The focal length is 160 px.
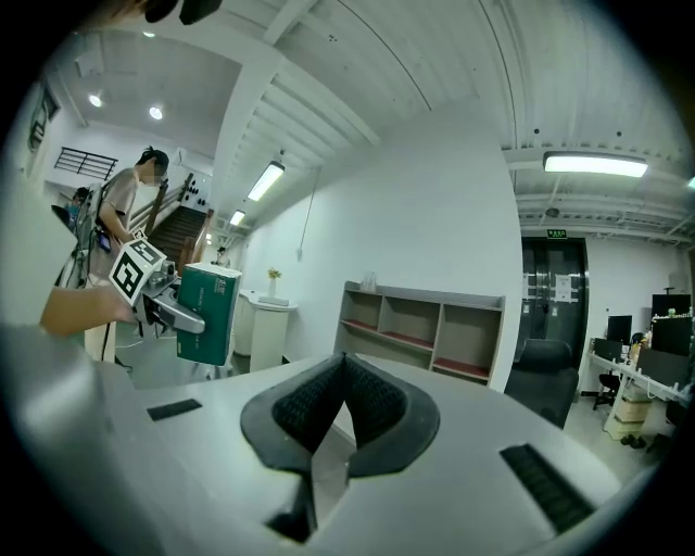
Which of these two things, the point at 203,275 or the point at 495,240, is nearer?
the point at 203,275

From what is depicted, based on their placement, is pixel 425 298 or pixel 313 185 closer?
pixel 425 298

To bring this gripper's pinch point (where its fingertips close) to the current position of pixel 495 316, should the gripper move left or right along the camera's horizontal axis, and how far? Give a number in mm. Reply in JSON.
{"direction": "right", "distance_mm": 706}

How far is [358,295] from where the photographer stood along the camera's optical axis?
1215 millimetres

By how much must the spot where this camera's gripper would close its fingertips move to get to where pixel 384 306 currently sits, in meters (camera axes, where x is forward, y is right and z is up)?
(0.813, 0.224, -0.128)

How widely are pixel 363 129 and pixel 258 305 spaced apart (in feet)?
6.074

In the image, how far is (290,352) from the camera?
70.47 inches

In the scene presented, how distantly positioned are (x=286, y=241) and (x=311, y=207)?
0.699 meters

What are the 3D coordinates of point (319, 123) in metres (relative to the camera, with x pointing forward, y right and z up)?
(1.394, -0.298, 1.660)

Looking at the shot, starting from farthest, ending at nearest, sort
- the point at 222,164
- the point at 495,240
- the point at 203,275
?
the point at 222,164 → the point at 495,240 → the point at 203,275

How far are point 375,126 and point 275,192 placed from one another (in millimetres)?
2380

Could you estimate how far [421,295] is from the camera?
881 millimetres

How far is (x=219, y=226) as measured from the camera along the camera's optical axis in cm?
442.1

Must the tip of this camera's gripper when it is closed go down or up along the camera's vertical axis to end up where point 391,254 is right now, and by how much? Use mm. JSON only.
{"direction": "up", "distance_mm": 195}

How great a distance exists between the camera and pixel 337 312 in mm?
1366

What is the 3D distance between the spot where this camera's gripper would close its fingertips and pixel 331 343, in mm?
1355

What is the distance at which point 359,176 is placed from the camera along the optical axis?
4.875 ft

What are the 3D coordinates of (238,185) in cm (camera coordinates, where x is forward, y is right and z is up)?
(270.7, -219.5, 182.2)

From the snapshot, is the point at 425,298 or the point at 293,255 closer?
the point at 425,298

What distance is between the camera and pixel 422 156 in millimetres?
1021

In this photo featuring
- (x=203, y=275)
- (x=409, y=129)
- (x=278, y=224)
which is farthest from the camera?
(x=278, y=224)

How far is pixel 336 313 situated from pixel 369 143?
177.9cm

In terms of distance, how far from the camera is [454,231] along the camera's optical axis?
0.820 metres

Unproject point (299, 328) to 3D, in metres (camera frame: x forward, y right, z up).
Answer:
(1.739, -0.535, -0.593)

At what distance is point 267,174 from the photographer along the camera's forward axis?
1866 mm

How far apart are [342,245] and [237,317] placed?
1528 millimetres

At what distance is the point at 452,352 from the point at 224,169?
3.505m
